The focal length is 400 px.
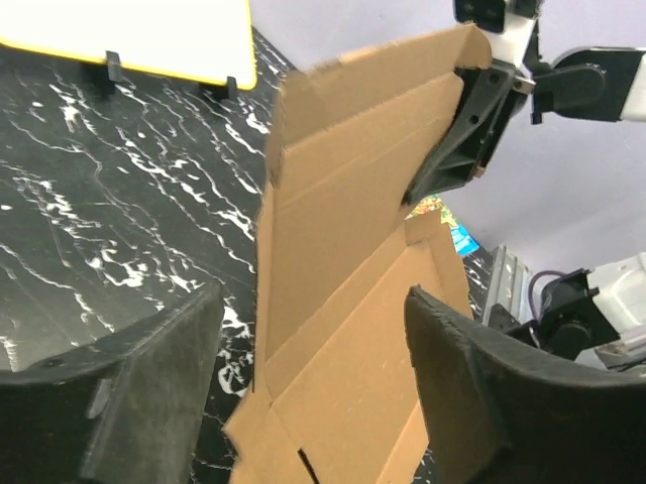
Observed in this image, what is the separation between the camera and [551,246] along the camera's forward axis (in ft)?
2.36

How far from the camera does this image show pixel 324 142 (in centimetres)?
16.4

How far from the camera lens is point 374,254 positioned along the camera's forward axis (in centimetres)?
31.3

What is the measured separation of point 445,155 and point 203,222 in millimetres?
229

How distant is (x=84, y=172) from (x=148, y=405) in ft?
1.05

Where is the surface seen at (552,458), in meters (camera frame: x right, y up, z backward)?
(0.036, -0.033, -0.060)

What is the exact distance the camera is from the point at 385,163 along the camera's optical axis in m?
0.24

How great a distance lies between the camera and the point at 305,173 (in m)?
0.16

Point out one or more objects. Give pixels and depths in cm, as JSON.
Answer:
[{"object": "raised panel", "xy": [343, 232], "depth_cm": 23.5}]

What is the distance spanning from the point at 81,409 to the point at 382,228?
257 millimetres

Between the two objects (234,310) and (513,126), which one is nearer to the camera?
(234,310)

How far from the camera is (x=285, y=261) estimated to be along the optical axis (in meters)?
0.19

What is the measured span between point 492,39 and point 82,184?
35.3cm

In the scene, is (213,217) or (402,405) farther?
(213,217)

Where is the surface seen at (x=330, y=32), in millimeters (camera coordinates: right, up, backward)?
(28, 394, -730)

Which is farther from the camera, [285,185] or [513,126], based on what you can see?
[513,126]

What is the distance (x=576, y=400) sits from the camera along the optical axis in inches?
2.00

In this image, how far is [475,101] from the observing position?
302mm
